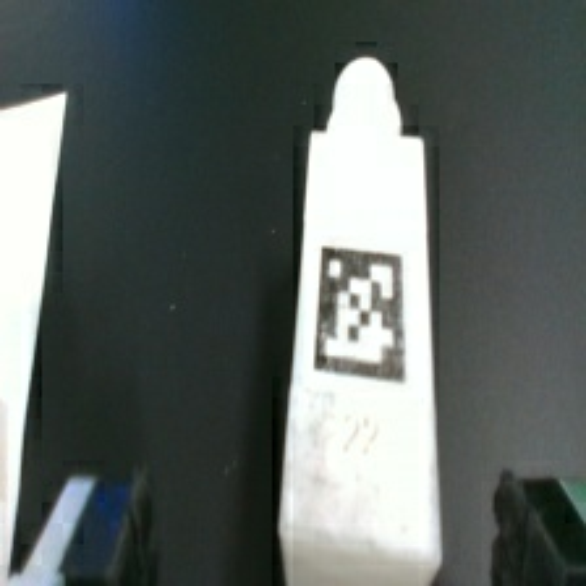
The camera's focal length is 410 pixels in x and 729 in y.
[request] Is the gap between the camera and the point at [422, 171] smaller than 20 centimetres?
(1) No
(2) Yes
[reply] 2
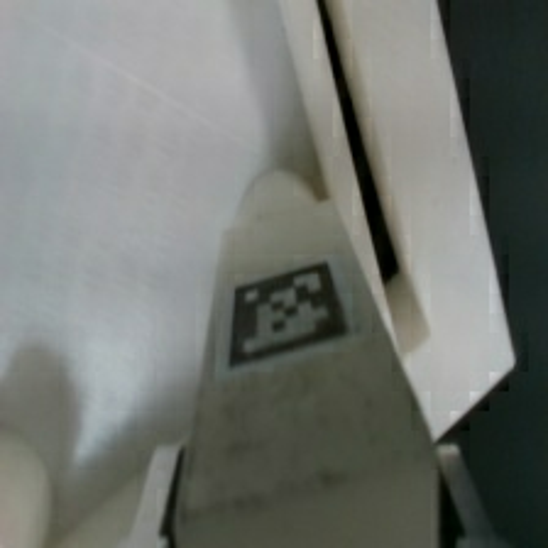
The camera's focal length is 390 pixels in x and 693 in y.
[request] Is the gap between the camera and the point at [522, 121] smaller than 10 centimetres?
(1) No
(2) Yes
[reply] 1
